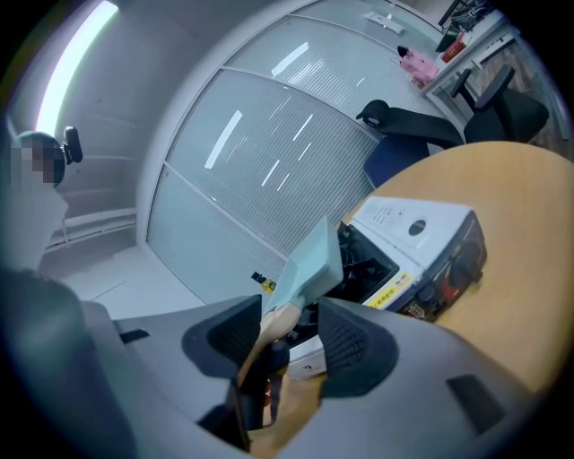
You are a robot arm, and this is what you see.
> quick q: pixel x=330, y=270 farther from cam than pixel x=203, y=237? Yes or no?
no
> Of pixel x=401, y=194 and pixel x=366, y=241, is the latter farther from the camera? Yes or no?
no
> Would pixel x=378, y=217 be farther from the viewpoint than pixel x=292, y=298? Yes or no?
yes
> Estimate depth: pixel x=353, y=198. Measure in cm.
84.2
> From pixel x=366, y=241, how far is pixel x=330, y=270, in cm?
9.7
